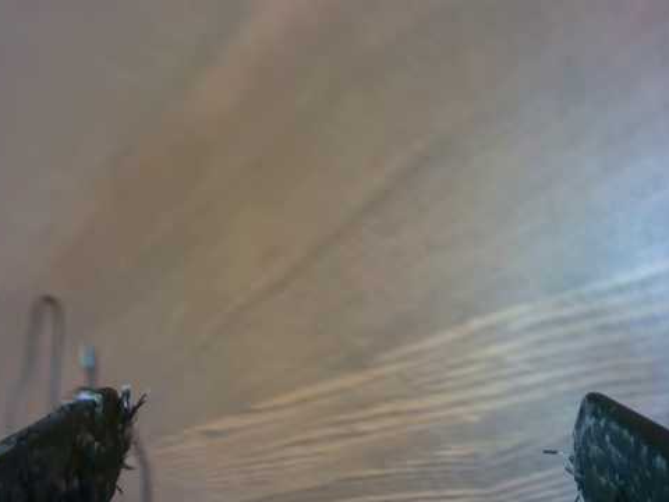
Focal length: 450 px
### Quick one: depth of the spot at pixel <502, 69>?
11.0 inches

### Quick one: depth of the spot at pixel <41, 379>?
29.0 inches

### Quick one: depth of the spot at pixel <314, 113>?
15.2 inches

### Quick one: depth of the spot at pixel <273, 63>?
16.9 inches

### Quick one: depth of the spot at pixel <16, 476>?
2.6 inches

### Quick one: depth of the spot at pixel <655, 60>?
8.8 inches

